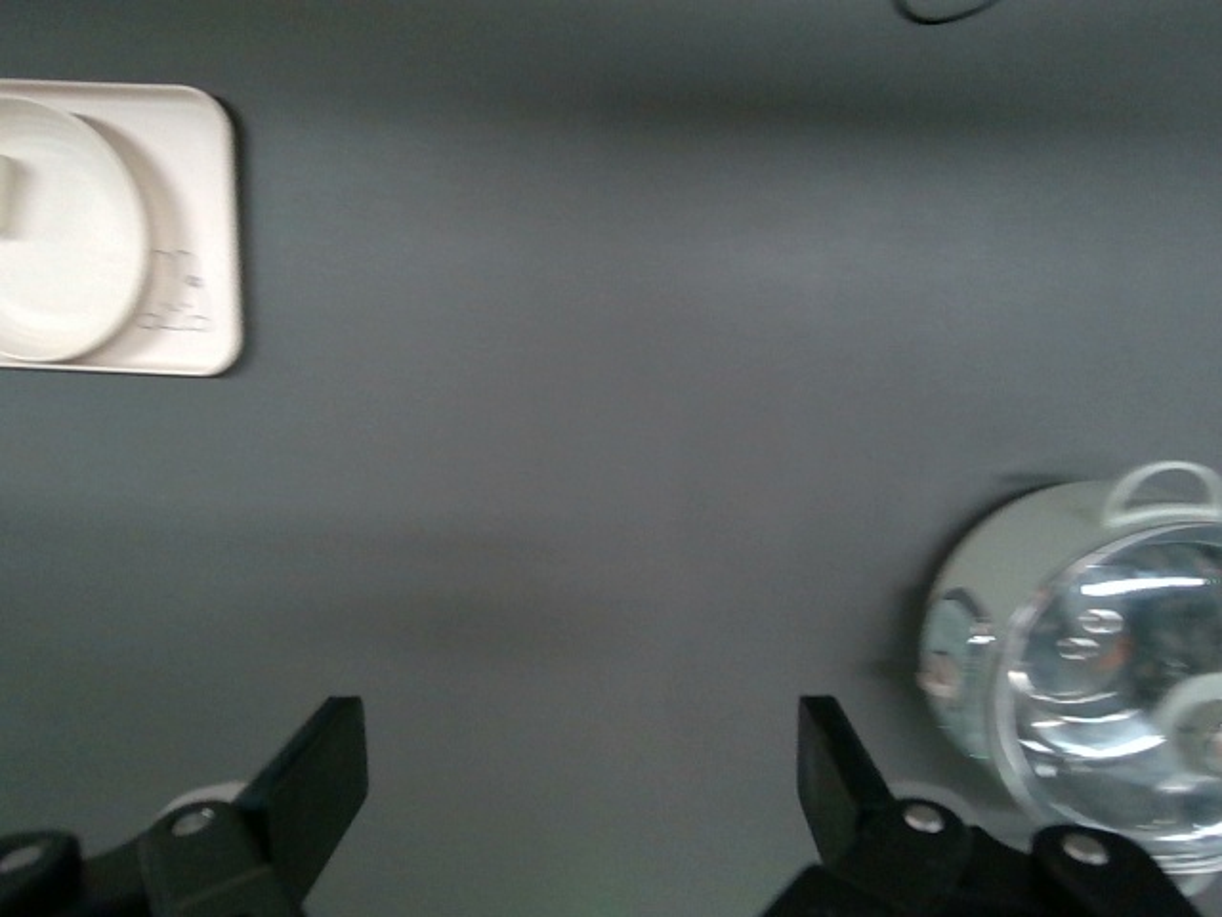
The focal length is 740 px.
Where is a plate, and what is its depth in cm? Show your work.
Pixel: (73, 224)
Edge pixels: (75, 117), (75, 356)
Span in pixels = 356 - 117 = 239 px
Physical span ≈ 18.3 cm
Depth = focal length × physical span / span in pixels = 740 × 18.3 / 239 = 56.7 cm
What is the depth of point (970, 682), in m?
0.50
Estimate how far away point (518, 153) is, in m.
0.56
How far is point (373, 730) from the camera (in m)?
0.65
